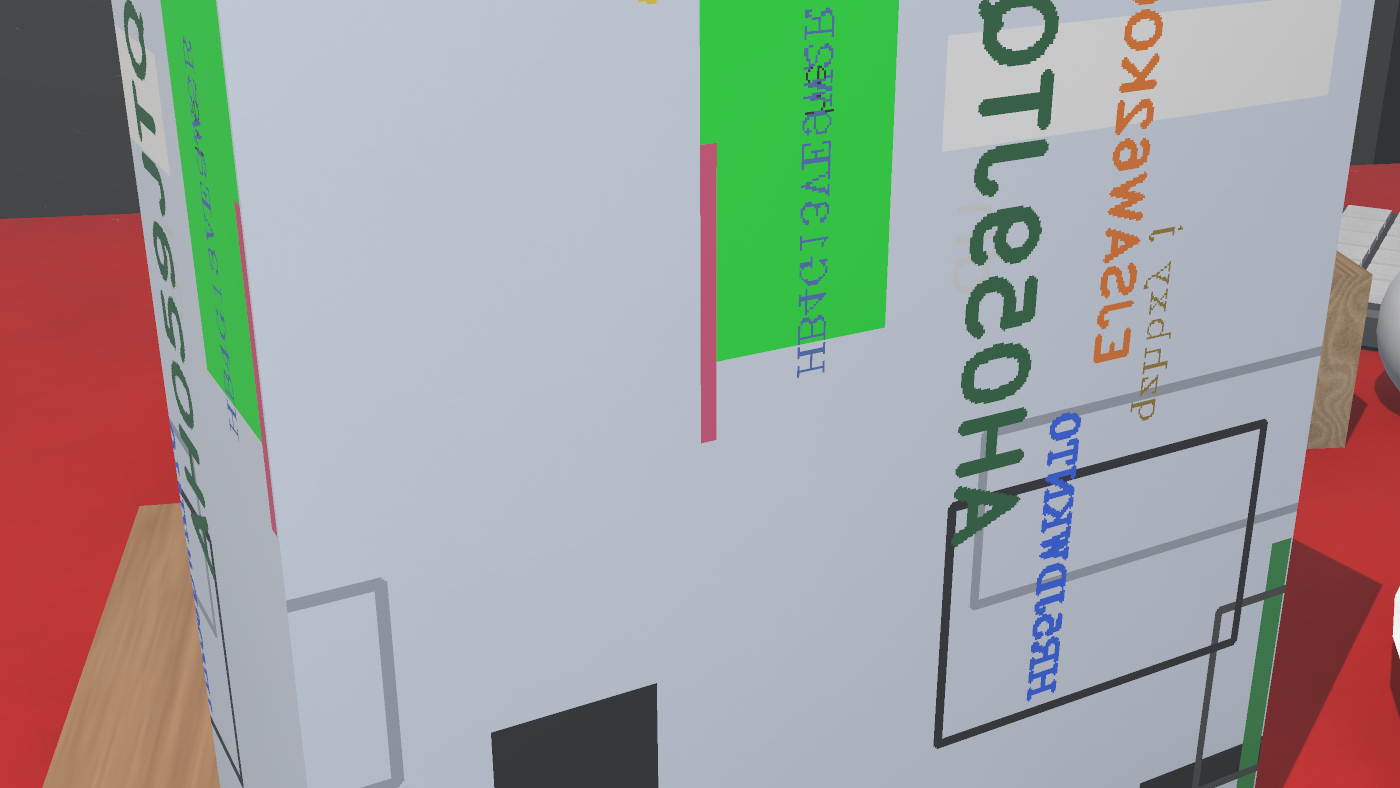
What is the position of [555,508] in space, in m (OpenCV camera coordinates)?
(-0.017, 0.014, 0.195)

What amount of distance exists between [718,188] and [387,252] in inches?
1.60

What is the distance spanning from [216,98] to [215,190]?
0.012 metres

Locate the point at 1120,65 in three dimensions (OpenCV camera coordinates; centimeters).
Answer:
(5.6, -4.4, 21.5)

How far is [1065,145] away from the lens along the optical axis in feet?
0.705

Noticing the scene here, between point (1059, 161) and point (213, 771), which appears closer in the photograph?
point (1059, 161)

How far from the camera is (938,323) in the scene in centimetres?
21.4

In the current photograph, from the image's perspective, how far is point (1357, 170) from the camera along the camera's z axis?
0.756m

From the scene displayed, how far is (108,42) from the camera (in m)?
0.910

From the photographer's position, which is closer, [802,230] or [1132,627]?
[802,230]

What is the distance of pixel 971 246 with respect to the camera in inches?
8.37

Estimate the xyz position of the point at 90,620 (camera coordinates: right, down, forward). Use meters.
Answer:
(-0.142, 0.053, 0.377)

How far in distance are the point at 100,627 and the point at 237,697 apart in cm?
10.3

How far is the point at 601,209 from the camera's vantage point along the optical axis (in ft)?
0.604

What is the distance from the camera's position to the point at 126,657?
30.2cm

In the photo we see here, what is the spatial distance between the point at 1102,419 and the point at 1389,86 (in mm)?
3885

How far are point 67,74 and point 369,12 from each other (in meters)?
0.828

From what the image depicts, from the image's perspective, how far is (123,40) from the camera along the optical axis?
0.673 ft

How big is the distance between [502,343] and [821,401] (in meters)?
0.046

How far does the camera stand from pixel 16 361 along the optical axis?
0.532m
